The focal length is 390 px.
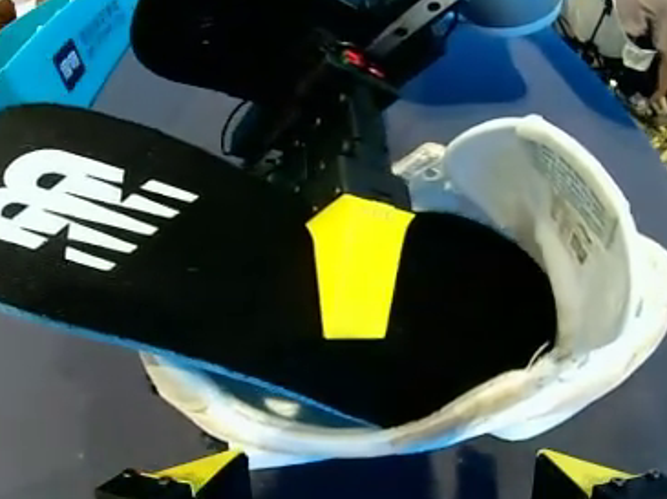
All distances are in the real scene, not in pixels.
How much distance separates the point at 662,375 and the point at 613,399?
53 millimetres

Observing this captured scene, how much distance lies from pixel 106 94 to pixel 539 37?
58.5cm

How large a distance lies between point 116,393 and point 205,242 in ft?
0.608

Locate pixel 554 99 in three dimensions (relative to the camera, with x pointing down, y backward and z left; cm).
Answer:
(-17.3, -34.7, -22.8)

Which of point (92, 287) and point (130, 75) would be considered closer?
point (92, 287)

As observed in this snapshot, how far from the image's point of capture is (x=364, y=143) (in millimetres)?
114

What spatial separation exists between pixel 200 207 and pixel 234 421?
7.1cm

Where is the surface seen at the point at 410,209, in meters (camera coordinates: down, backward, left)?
(-0.012, -0.112, -0.022)

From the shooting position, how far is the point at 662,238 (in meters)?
0.245

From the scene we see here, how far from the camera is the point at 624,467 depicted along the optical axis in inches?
6.16

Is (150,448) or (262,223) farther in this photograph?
(150,448)

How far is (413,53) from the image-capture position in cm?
12.6

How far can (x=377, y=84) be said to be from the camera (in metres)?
0.128

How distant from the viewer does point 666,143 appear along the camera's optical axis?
1454 millimetres

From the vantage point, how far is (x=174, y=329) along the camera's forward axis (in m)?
0.082

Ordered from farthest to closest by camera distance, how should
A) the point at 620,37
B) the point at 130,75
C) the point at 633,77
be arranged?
the point at 633,77, the point at 620,37, the point at 130,75

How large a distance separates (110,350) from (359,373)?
20.3 centimetres

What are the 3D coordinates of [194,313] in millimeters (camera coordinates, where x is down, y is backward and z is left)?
(14, -86, 33)

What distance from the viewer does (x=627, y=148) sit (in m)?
0.307

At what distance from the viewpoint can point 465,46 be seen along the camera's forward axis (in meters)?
0.406

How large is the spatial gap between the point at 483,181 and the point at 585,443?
171 millimetres

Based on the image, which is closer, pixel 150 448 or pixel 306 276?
pixel 306 276

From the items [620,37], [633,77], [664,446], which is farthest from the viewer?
[633,77]
